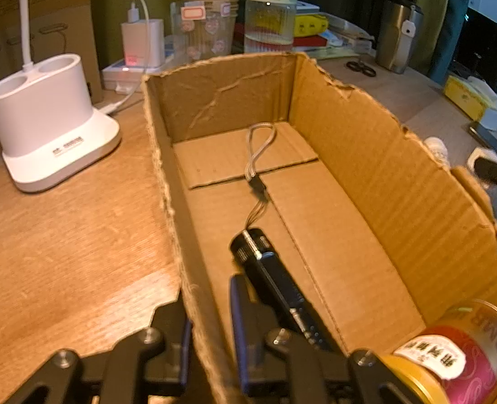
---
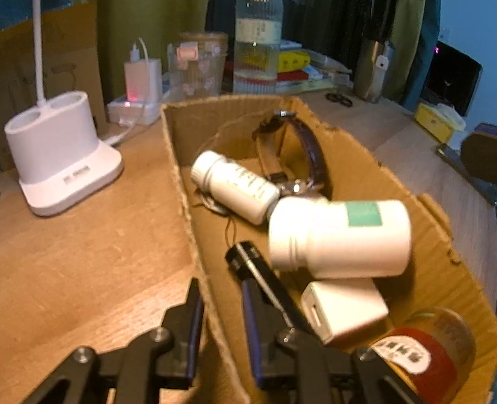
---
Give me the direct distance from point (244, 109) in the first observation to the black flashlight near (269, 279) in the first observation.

14.3 cm

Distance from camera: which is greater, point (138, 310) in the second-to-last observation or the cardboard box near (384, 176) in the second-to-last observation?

the cardboard box near (384, 176) in the second-to-last observation

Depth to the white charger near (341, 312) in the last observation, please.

11.7 cm

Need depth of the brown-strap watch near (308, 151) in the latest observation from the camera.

17.6 cm

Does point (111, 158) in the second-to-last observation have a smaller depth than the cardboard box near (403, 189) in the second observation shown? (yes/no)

no

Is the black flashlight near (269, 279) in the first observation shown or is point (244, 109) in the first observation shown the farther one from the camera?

point (244, 109) in the first observation shown

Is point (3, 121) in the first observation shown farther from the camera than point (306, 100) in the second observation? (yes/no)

no

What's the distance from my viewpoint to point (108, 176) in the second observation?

19.9 cm

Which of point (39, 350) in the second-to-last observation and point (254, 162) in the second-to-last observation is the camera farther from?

point (254, 162) in the second-to-last observation

